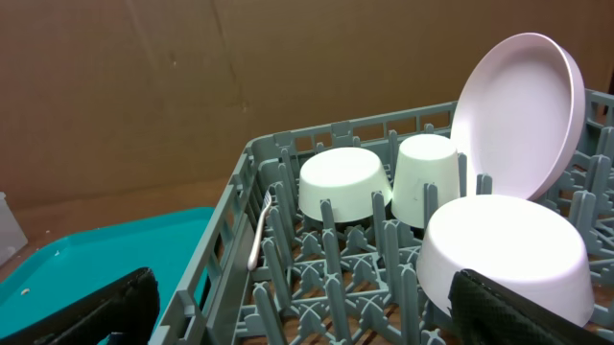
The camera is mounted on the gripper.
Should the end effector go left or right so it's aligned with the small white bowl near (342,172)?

right

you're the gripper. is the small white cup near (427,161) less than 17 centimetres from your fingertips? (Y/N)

N

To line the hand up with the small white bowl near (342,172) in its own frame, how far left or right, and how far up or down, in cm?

4.1 centimetres right and 7.8 centimetres down

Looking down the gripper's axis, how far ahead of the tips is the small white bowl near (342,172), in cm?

25.1 centimetres

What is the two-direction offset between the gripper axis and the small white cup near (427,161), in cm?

12.0 centimetres right and 4.7 centimetres down

